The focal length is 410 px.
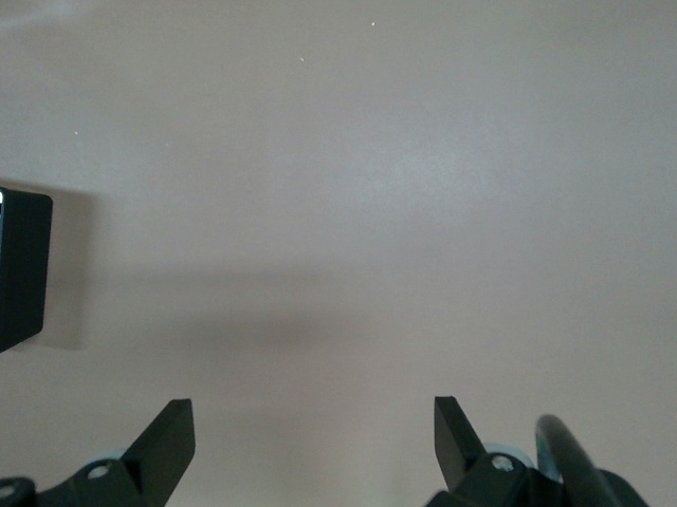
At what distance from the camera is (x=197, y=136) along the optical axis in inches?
24.24

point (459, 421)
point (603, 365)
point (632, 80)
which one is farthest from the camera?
point (603, 365)

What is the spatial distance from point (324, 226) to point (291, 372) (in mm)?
239

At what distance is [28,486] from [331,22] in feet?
2.084

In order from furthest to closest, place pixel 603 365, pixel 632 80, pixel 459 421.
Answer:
pixel 603 365
pixel 632 80
pixel 459 421

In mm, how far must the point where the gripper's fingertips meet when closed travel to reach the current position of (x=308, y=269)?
472

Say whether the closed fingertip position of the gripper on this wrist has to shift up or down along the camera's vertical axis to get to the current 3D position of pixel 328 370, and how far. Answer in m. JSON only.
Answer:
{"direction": "down", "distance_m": 0.123}

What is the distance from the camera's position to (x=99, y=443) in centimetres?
67.5

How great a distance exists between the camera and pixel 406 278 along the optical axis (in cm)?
63.0

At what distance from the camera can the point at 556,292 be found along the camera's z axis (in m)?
0.627

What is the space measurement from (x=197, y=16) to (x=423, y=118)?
365 millimetres

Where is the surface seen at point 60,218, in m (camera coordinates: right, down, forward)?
(-0.439, -0.058, 0.634)

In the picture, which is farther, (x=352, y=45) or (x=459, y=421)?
(x=352, y=45)

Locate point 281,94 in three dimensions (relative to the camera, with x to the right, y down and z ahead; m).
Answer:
(-0.088, -0.239, 0.605)

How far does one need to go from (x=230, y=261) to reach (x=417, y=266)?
28.9cm

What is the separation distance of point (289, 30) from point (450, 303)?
1.556ft

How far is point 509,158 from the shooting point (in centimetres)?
60.7

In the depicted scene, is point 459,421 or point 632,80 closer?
point 459,421

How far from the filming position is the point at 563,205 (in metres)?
0.612

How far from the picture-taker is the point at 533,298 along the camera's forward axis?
62.9 centimetres

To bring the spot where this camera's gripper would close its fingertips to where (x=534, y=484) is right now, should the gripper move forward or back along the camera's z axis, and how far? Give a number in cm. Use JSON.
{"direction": "back", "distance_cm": 5.7}

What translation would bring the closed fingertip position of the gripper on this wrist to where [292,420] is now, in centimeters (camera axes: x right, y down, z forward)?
(-6.8, 21.0, 49.9)

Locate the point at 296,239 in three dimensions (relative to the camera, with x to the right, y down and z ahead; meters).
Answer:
(-0.068, -0.024, 0.629)

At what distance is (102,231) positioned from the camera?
2.085ft

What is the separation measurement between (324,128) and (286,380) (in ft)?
1.306

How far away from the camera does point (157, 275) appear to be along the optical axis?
642 mm
